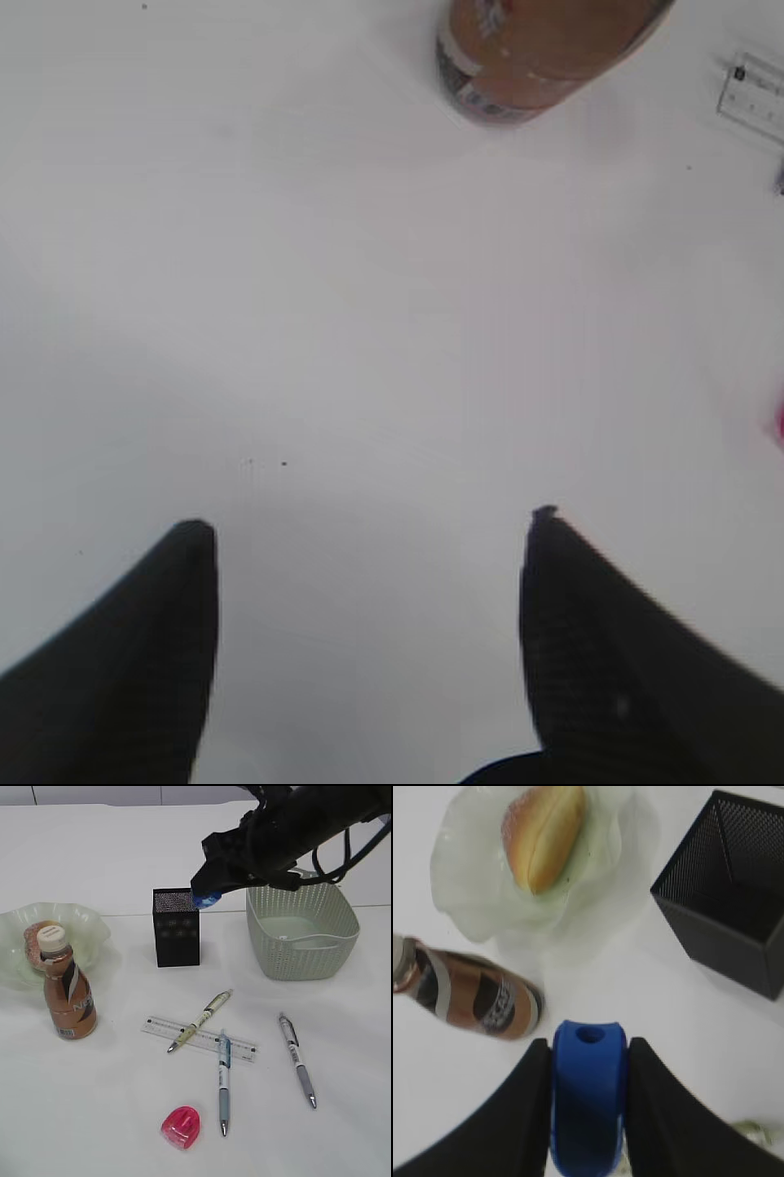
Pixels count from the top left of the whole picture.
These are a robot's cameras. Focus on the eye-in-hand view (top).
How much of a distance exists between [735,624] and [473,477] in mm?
142

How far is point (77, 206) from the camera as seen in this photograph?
0.291 meters

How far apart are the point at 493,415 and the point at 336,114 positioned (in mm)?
138

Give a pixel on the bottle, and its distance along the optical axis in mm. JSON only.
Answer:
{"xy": [540, 59], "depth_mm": 263}

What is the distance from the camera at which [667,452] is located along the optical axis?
0.359 m

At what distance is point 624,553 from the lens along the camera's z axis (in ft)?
1.168

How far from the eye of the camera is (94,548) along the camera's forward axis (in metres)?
0.299

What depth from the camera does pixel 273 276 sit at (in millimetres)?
311

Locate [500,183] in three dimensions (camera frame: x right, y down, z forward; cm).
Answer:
(4.5, -8.6, 33.2)

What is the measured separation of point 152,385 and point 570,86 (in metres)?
0.185

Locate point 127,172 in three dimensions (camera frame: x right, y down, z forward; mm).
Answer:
(-98, -82, 295)

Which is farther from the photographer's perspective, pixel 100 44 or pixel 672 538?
pixel 672 538

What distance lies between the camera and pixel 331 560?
32.2cm

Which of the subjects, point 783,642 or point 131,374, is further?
point 783,642

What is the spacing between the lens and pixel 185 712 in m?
0.102

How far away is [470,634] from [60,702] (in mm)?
283

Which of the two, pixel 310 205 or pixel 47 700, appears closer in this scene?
pixel 47 700

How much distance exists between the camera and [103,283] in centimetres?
29.4
